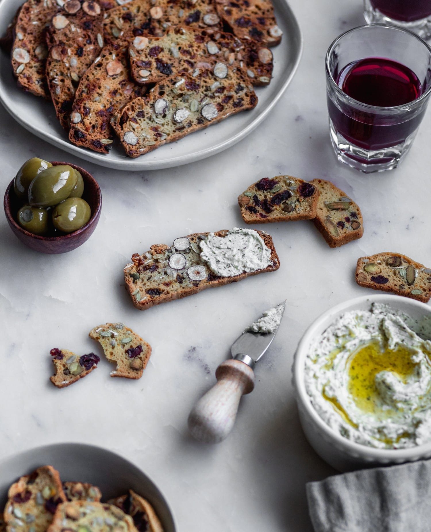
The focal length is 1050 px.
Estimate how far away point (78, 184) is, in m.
0.75
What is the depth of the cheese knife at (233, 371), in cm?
70.5
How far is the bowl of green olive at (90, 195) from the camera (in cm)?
74.3
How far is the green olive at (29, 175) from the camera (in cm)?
74.6
